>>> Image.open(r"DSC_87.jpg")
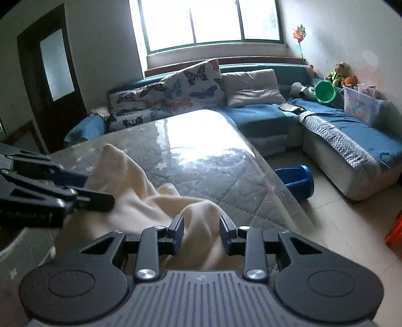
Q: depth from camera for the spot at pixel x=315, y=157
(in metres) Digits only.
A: 1.30
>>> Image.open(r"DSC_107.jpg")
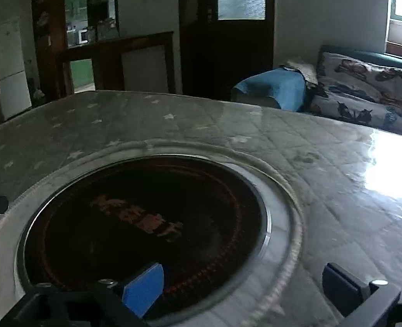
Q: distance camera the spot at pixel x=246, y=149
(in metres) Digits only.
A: 0.35
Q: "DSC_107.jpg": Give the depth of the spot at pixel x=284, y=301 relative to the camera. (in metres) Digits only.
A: 0.16
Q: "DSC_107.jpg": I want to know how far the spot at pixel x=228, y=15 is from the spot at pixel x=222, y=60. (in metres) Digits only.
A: 0.47
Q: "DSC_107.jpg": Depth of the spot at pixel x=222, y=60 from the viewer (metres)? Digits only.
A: 2.45
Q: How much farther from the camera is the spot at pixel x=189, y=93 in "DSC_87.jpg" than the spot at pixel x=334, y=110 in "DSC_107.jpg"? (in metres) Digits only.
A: 0.27
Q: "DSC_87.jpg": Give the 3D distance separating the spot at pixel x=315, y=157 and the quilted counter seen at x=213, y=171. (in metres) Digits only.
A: 1.33
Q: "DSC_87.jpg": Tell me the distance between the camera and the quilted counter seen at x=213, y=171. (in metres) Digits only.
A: 0.31
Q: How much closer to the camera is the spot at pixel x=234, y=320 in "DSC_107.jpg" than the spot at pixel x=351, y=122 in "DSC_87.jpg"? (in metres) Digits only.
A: 0.95
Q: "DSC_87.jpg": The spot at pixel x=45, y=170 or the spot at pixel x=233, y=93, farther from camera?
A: spot at pixel x=233, y=93
